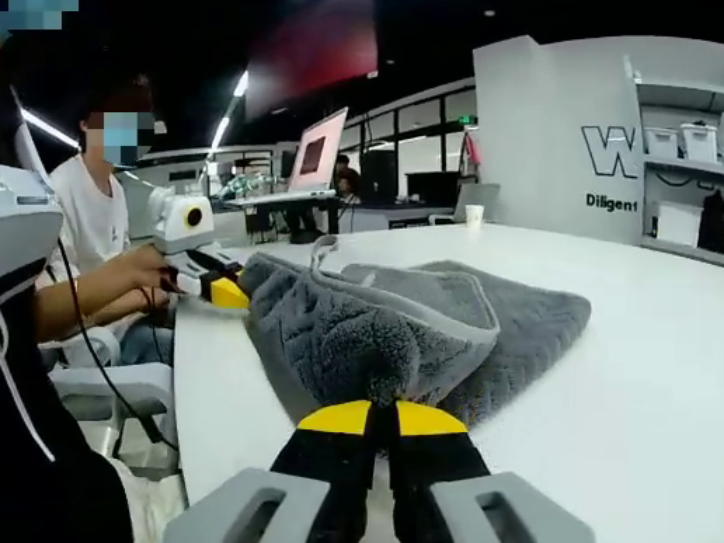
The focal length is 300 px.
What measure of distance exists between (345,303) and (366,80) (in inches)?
27.19

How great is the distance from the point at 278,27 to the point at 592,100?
2.71m

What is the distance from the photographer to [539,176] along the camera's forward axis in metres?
2.32

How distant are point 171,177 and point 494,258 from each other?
6.09 m

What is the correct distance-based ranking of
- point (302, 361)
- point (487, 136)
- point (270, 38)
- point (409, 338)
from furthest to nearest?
1. point (487, 136)
2. point (270, 38)
3. point (302, 361)
4. point (409, 338)

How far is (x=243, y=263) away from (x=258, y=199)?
0.22 meters

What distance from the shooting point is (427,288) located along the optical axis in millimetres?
287

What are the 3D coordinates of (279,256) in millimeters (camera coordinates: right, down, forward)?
(-174, -32, 609)

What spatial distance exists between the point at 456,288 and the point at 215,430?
24.4 cm

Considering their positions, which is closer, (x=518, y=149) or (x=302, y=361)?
(x=302, y=361)

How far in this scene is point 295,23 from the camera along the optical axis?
0.71 meters

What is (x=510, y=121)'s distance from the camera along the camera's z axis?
2379 mm

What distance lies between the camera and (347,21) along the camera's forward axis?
597 mm

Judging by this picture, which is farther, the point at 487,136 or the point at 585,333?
the point at 487,136

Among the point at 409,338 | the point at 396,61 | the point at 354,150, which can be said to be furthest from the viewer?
the point at 354,150

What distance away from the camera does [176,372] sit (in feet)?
0.62

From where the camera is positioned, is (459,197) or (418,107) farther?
(418,107)

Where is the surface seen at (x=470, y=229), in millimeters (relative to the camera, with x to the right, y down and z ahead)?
(396, -153, 1019)

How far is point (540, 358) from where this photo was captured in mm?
178

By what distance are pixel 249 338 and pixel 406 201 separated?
3068 mm

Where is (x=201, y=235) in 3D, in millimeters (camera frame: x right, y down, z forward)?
(-205, -46, 336)

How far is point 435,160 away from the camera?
410.1cm

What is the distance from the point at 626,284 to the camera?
349 mm
